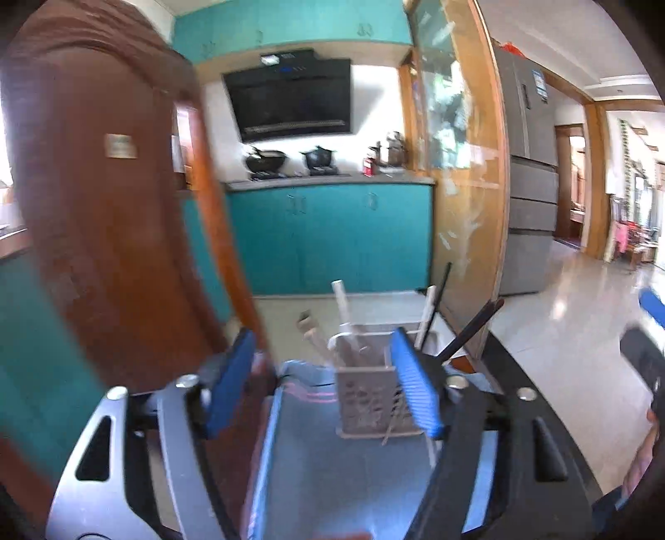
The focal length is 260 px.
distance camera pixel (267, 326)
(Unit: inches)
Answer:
55.3 inches
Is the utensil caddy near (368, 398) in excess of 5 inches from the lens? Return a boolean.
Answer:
true
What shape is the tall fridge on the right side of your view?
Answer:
It is a tall, upright rectangular box.
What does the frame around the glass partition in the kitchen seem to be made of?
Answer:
Wood
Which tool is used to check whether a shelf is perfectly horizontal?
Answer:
A spirit level
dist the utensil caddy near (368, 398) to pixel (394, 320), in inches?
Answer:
47.2 inches
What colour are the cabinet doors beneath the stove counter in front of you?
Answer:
Teal
